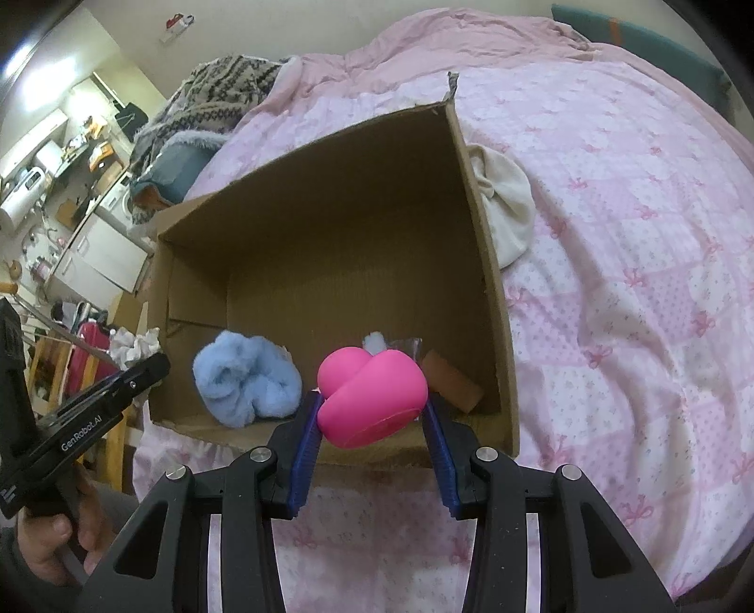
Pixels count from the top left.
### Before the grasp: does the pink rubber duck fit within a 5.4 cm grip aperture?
yes

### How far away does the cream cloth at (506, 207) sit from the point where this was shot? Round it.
23 cm

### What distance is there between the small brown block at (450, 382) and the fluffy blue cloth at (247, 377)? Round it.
15 cm

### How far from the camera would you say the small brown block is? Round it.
20 cm

